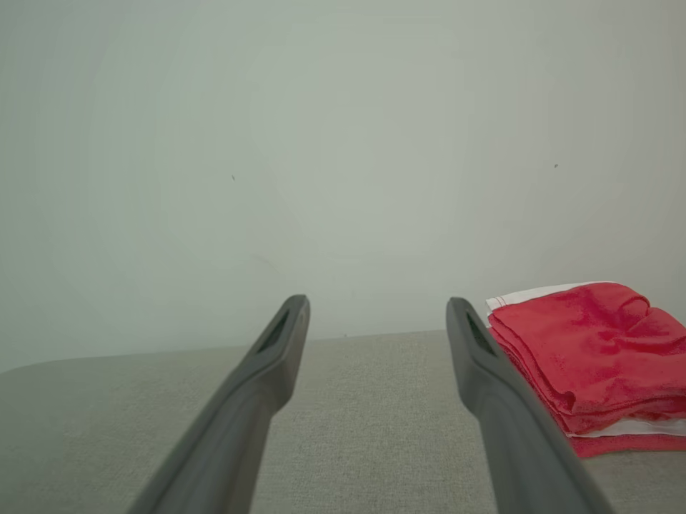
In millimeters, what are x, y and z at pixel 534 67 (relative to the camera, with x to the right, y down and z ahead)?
(302, -303, 546)

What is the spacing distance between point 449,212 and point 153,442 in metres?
0.530

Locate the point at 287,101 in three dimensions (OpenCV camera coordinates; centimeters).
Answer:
(-9.2, -26.1, 62.7)

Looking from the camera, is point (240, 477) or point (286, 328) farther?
point (286, 328)

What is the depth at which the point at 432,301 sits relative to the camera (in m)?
0.660

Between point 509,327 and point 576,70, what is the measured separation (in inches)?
19.02

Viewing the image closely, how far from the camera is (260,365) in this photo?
0.276 feet

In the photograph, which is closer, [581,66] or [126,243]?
[581,66]

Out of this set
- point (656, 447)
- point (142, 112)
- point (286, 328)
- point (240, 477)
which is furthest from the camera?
point (142, 112)

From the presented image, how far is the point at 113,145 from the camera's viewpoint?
2.290ft

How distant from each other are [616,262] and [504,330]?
0.447m

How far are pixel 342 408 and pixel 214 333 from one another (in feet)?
1.647

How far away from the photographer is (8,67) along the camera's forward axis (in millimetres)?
695

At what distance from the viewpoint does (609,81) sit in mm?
528

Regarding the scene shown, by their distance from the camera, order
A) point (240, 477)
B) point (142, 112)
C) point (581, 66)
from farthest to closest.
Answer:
1. point (142, 112)
2. point (581, 66)
3. point (240, 477)

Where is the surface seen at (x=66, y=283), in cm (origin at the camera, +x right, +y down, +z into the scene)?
(-58.3, 5.8, 79.0)

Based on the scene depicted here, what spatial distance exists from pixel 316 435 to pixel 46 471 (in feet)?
0.856

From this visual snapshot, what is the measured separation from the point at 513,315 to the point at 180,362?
1.527 ft

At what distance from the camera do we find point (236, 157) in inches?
26.18

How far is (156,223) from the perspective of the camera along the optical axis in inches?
28.35

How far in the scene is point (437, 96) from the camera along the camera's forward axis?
58.2cm

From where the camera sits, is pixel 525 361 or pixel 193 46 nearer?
pixel 525 361

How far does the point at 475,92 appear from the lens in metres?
0.570
